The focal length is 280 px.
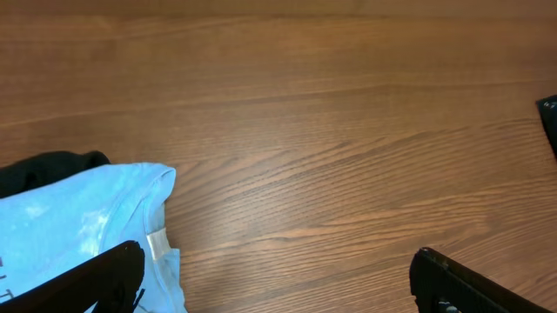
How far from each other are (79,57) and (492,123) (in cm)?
74.0

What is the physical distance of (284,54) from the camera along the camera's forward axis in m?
0.493

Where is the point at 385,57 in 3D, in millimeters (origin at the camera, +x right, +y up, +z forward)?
(205, 193, 545)

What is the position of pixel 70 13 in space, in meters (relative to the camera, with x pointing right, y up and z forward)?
(-0.320, 0.220, 0.427)

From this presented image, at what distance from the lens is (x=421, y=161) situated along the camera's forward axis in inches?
19.53

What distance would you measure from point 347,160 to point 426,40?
0.338m

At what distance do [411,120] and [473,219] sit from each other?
0.202m

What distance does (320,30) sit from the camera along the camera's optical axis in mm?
526

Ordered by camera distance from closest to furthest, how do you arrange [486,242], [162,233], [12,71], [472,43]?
[162,233]
[12,71]
[486,242]
[472,43]

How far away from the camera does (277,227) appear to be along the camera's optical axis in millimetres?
406

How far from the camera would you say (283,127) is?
453 millimetres

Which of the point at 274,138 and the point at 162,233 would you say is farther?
the point at 274,138

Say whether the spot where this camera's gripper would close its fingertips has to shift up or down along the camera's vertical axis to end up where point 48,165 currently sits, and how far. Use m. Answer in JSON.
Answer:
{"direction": "up", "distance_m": 0.026}

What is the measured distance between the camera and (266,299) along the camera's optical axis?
37.6 centimetres

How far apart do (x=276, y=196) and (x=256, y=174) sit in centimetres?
4.5

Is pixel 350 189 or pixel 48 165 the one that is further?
pixel 350 189

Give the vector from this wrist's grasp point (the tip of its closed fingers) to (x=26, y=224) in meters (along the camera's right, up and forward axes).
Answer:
(-0.208, -0.022, 0.135)

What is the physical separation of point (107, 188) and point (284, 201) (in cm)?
22.9

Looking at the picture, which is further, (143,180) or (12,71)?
(12,71)

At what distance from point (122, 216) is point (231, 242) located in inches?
6.04

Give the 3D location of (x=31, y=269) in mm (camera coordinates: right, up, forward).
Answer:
(-204, -92, 229)

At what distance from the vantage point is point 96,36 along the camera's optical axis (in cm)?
42.5

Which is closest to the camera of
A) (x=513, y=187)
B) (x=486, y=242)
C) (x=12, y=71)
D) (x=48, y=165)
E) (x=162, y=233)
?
(x=48, y=165)

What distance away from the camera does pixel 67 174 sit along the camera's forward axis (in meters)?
0.270

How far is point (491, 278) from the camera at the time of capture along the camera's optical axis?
462mm

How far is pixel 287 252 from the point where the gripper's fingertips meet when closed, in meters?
0.321

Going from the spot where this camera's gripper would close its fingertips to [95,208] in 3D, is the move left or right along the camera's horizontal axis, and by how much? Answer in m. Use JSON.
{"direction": "left", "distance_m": 0.172}
